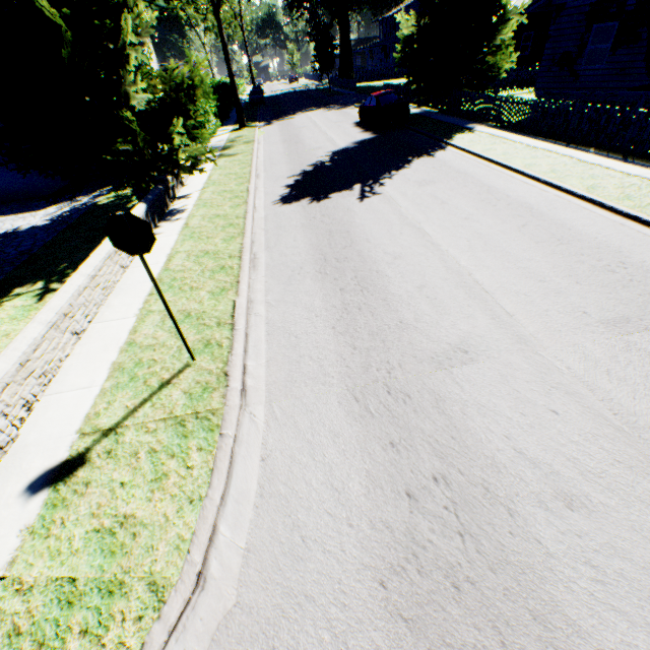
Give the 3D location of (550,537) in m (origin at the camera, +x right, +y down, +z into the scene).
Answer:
(2.02, 1.90, 2.90)

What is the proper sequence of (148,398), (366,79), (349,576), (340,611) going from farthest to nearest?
(366,79) → (148,398) → (349,576) → (340,611)

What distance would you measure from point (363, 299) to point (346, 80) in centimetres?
5117

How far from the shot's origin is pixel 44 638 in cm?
267

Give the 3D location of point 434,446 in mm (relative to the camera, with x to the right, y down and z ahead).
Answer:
(1243, 1382, 3701)

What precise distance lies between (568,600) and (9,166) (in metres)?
22.1

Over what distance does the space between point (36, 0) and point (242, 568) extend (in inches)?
437

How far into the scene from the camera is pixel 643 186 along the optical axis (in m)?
8.50

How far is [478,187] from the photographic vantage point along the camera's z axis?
1005 cm

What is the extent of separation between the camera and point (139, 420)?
4.30m

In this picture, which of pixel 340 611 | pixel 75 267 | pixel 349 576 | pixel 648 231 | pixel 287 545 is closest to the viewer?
pixel 340 611

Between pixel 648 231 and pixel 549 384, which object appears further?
pixel 648 231

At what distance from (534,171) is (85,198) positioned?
1752cm

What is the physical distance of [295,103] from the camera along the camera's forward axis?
128 ft

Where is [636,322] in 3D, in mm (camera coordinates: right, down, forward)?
(4658, -38, 4863)

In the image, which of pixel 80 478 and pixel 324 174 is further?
pixel 324 174

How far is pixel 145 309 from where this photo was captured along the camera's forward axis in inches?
253

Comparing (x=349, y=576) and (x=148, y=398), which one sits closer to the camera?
(x=349, y=576)

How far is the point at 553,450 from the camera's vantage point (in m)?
3.51

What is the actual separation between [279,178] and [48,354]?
1083 cm

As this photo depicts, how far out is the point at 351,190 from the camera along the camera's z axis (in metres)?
11.1

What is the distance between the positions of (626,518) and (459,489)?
4.64 ft

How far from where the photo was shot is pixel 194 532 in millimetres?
3172
